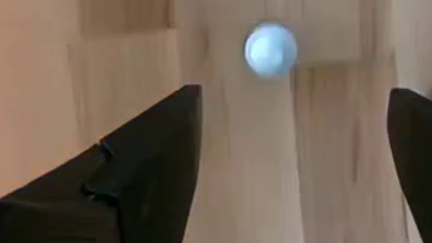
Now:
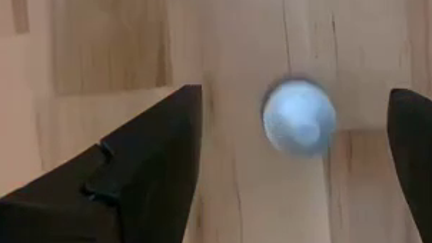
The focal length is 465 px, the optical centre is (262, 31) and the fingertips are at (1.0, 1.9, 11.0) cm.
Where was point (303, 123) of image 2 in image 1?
[276, 58]
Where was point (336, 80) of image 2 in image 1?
[302, 23]
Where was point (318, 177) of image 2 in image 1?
[287, 102]
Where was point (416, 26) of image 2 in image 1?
out of view
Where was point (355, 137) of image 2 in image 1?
[316, 69]
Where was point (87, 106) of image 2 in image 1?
[109, 44]
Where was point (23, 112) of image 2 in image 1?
[58, 50]
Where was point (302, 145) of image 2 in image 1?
[275, 75]
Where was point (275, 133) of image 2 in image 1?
[255, 65]
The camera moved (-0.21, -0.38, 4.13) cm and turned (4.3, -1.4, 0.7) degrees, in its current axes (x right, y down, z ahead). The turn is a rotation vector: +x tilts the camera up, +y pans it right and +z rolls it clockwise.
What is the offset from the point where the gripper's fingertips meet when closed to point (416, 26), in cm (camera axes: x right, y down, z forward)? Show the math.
Same point in image 1: out of view, so can't triangulate
Depth ≈ 14.5 cm
Right of the camera = (x - centre x) · depth / focal length = (416 - 262) · 14.5 / 465 = 4.8 cm
Down from the camera = (y - centre y) · depth / focal length = (26 - 31) · 14.5 / 465 = -0.2 cm
Offset = (right, down, depth) - fingertips = (4.8, -0.2, 14.5) - (1.0, 1.9, 11.0) = (3.8, -2.1, 3.5) cm
If I closed now, would that point be between the fingertips? no
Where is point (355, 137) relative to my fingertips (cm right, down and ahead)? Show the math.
Same point in image 1: (316, 69)
Lens distortion: small
Corrected for the turn = (316, 69) rotated by (-4.3, 1.4, -0.7) degrees = (329, 104)
Parallax in y = 104 - 137 = -33 px
Pixels from centre = 104 - 31 = 73 px
Depth = (focal length · move down - pixels from centre · move ahead) / parallax = (465 · (-0.38) - 73 · 4.13) / (-33) = (-176.7 - 301.49) / (-33) = -478.19 / (-33) = 14.5 cm
Right of the camera = (x - centre x) · depth / focal length = (355 - 262) · 14.5 / 465 = 2.9 cm
Down from the camera = (y - centre y) · depth / focal length = (137 - 31) · 14.5 / 465 = 3.3 cm
Offset = (right, down, depth) - fingertips = (2.9, 3.3, 14.5) - (1.0, 1.9, 11.0) = (1.9, 1.4, 3.5) cm
If I closed now, would that point be between the fingertips? no
